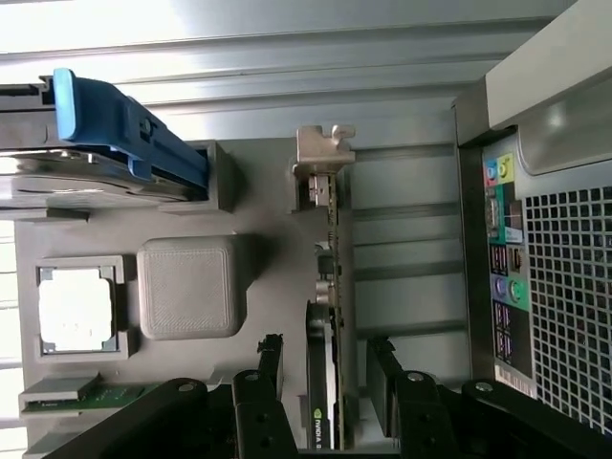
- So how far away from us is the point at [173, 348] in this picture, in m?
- 0.245 m
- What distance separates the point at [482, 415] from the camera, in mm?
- 93 mm
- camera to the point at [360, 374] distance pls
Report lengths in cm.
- 25.3 cm
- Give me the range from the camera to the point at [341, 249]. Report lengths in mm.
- 246 mm
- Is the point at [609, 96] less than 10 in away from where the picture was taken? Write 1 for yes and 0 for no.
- 1
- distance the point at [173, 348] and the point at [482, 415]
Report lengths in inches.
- 8.0 in
